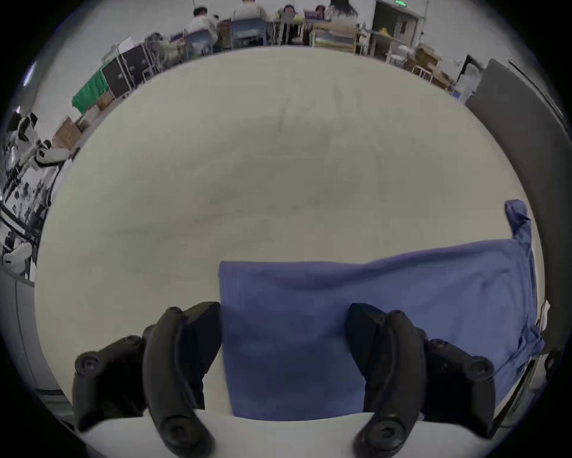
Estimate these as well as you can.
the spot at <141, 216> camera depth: 14 centimetres
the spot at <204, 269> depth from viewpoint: 12 centimetres
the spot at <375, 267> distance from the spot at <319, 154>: 12 centimetres
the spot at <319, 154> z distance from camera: 17 centimetres
